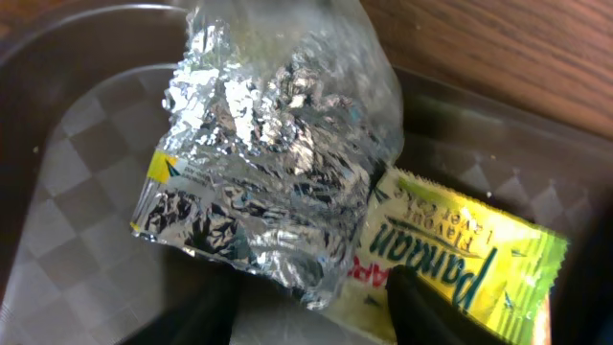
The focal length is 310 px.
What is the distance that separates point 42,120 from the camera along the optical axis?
8.4cm

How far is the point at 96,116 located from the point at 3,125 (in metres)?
0.020

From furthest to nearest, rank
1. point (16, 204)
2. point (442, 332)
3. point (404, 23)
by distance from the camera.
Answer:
point (404, 23)
point (16, 204)
point (442, 332)

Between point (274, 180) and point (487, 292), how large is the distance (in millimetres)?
77

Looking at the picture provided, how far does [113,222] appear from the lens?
0.090 meters

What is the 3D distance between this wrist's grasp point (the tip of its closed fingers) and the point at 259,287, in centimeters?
1.6

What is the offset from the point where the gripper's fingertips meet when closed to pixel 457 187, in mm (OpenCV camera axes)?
(55, -29, 17)

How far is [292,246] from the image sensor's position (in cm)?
6.7

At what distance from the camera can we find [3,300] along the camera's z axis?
85mm

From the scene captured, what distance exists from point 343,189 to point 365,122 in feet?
0.055

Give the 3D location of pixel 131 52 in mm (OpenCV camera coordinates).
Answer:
(-51, -35, 89)

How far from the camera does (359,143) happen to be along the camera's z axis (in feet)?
0.236

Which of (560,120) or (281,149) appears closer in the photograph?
(281,149)

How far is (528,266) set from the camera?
0.325 ft

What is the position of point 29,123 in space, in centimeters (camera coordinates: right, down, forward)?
(-7.5, -1.3, 8.2)

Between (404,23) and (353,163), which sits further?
(404,23)

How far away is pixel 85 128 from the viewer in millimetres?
88

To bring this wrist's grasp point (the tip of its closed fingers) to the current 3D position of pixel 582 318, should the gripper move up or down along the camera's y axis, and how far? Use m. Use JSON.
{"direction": "down", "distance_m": 0.025}

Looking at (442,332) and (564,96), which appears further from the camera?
(564,96)

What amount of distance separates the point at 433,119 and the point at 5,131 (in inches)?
4.98

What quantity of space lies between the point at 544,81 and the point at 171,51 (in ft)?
0.456

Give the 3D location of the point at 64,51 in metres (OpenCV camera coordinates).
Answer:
(-0.064, -0.032, 0.081)

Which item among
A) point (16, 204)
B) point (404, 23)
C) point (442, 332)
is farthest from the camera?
point (404, 23)

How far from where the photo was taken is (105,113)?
8.9cm

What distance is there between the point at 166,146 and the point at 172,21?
1.58 inches

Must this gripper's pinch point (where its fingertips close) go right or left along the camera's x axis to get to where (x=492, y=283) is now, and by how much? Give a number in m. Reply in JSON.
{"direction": "right", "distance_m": 0.058}

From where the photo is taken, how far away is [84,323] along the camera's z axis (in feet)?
0.292
